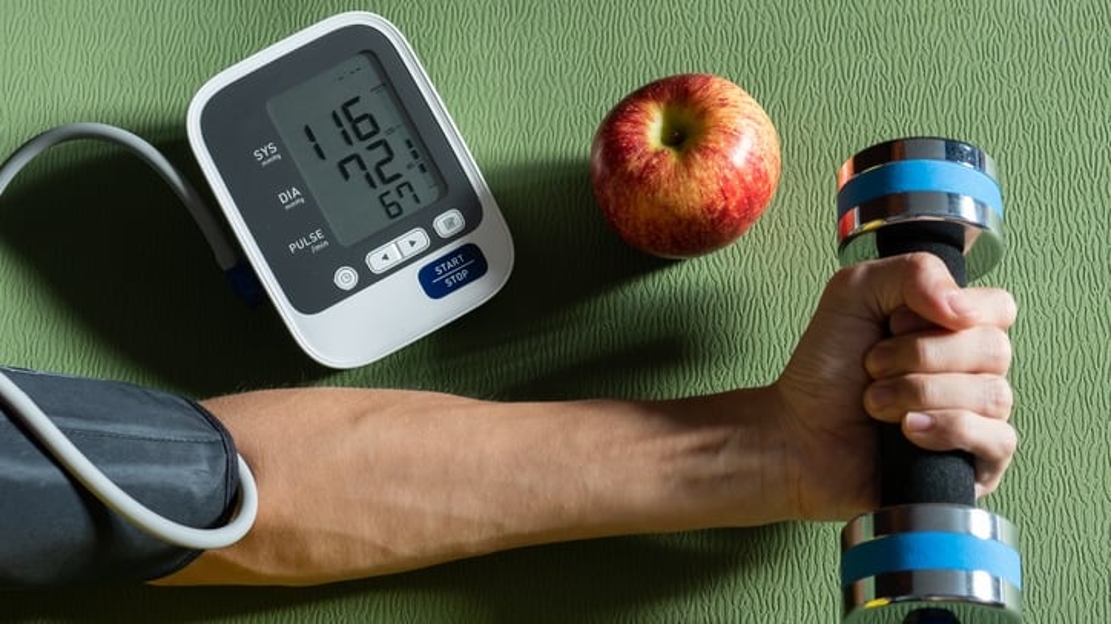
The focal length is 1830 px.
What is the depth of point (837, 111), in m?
0.775
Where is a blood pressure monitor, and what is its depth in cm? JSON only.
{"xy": [349, 190], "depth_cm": 76.5}
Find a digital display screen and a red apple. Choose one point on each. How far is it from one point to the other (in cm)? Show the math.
Digital display screen: at (356, 149), depth ≈ 76.6 cm
Red apple: at (685, 164), depth ≈ 71.8 cm
Offset in the image plane ≈ 13.4 cm
Depth offset = 76.6 − 71.8 = 4.8 cm
Total distance = √(offset in the image plane² + depth offset²) = √(13.4² + 4.8²) = 14.2 cm
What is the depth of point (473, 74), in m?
0.795
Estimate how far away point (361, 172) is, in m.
0.766
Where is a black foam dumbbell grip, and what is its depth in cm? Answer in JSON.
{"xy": [895, 448], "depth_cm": 66.4}
